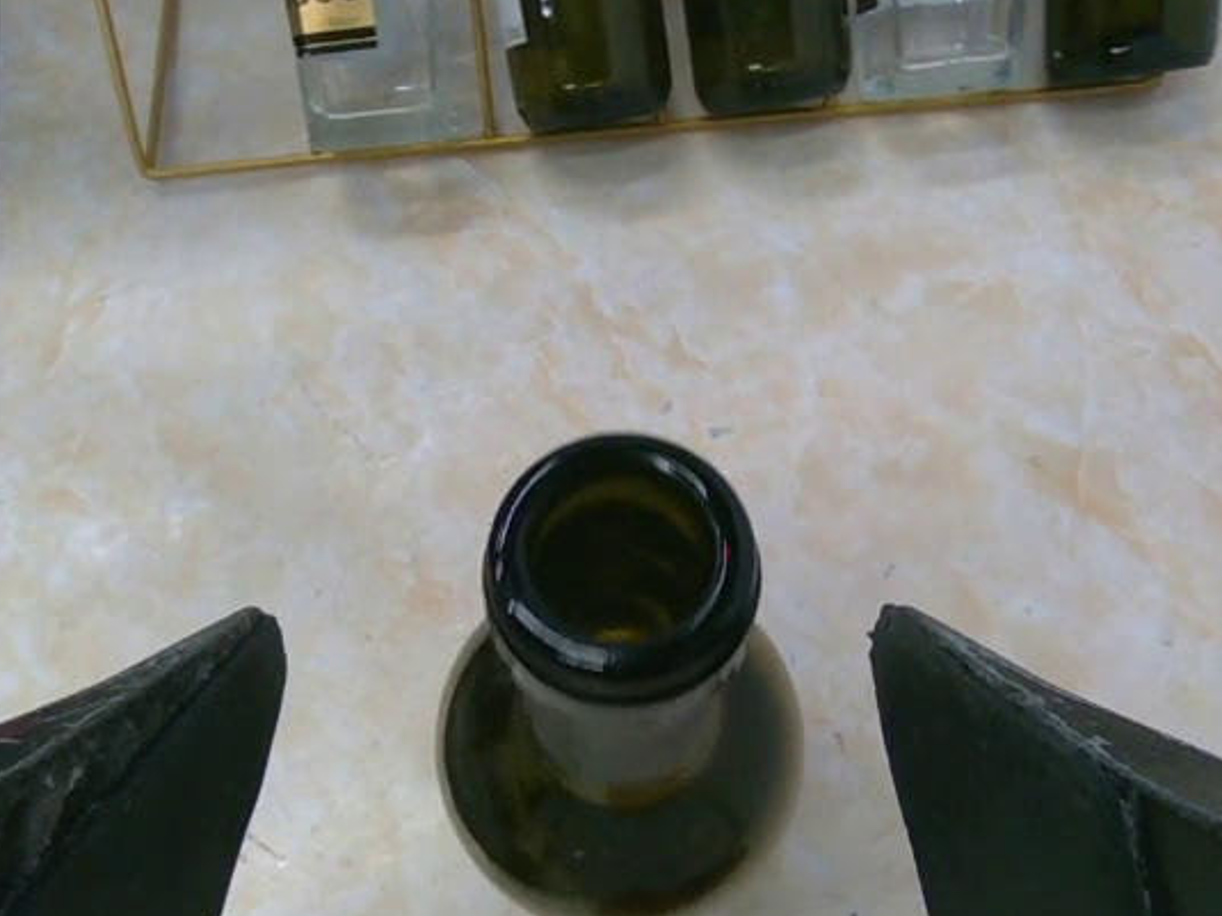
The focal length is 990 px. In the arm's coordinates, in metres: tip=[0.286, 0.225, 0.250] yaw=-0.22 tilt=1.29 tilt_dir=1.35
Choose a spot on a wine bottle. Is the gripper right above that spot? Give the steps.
Wine bottle: at (622, 684)
Spot straight below the gripper: (577, 632)
Error right in the image ≈ 0.005 m
Error up in the image ≈ -0.020 m
Image right, in the arm's axes = (cos(yaw), sin(yaw)) = (cos(-0.22), sin(-0.22)) = (0.976, -0.218)
Image up, in the arm's axes = (-sin(yaw), cos(yaw)) = (0.218, 0.976)
Move = error right · image right + error up · image up = 0.005 · (0.976, -0.218) + (-0.020) · (0.218, 0.976) = (0.001, -0.021) m
New position = tip + move = (0.286, 0.225) + (0.001, -0.021) = (0.287, 0.204) m
Length of the move = √(0.001² + (-0.021)²) = 0.021 m
Lined up (within 0.02 m)? 0.021 ≥ 0.02, so no
